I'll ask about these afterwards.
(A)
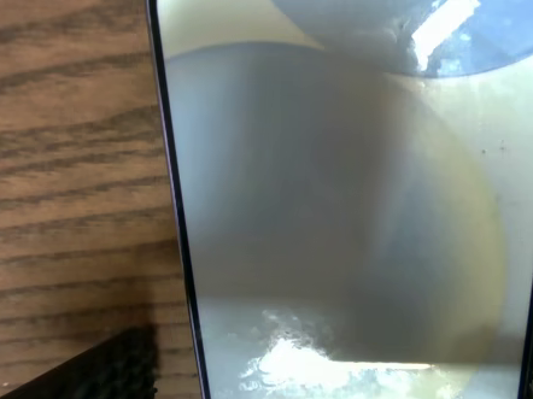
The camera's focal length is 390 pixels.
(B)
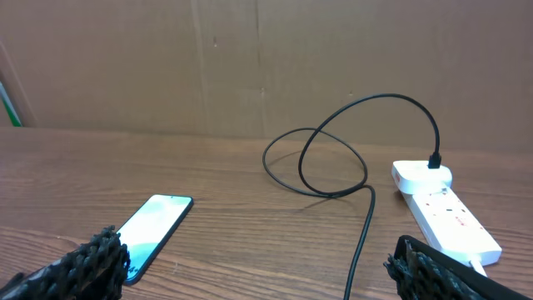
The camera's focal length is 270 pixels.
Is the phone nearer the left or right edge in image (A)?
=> right
